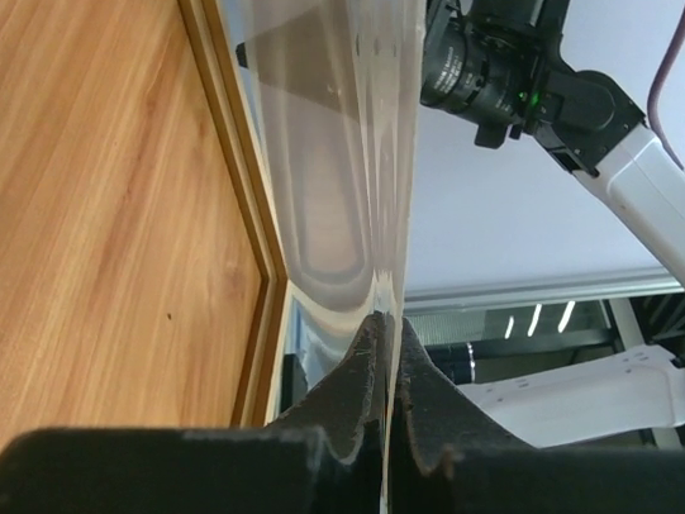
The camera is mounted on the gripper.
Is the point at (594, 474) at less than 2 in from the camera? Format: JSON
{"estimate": true}

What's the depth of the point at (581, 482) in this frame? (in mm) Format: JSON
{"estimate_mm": 30}

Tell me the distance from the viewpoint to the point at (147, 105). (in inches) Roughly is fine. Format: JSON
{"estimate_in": 11}

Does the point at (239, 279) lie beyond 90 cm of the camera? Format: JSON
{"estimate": false}

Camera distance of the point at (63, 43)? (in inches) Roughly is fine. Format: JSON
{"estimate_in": 8}

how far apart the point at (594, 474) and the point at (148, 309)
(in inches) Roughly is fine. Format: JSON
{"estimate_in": 10}

